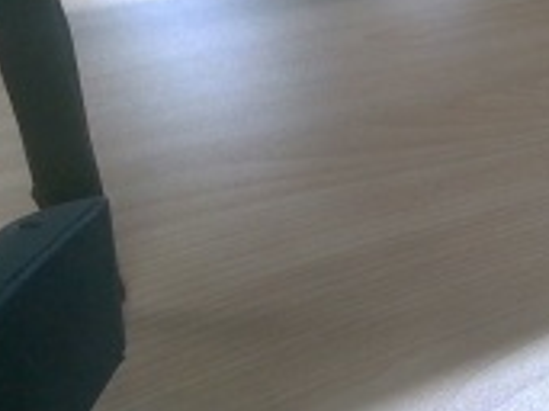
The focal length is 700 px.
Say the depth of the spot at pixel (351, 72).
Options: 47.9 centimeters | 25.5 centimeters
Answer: 25.5 centimeters
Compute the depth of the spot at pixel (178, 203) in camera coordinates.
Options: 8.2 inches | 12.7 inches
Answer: 8.2 inches
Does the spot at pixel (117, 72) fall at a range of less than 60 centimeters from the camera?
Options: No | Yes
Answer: Yes
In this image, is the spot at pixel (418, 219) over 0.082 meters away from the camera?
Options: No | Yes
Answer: Yes
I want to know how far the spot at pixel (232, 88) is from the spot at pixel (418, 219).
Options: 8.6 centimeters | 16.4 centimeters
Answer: 8.6 centimeters
